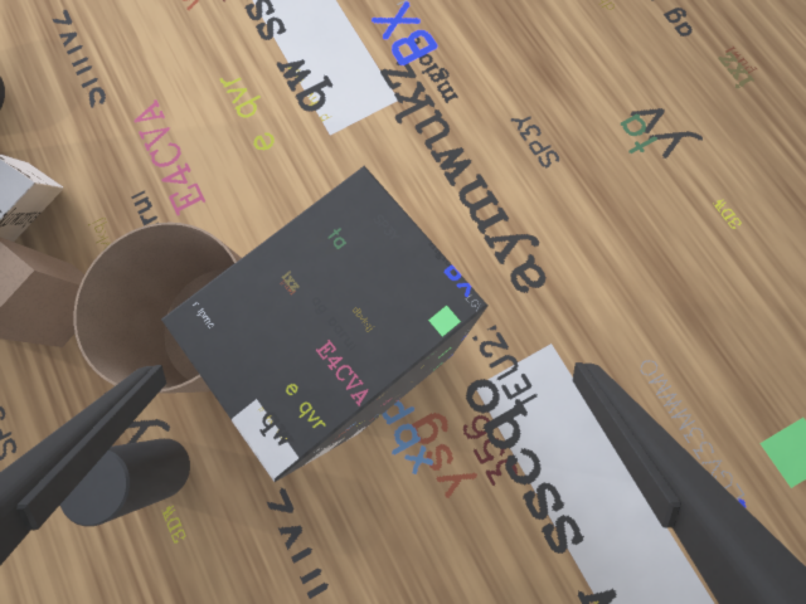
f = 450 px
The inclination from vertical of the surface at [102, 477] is 90 degrees.
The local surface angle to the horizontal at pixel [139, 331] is 88 degrees.
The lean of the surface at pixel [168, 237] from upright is 0 degrees.
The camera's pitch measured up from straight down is 12 degrees.
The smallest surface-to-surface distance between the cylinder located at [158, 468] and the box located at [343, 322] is 88 mm.
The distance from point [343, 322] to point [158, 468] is 182 mm.
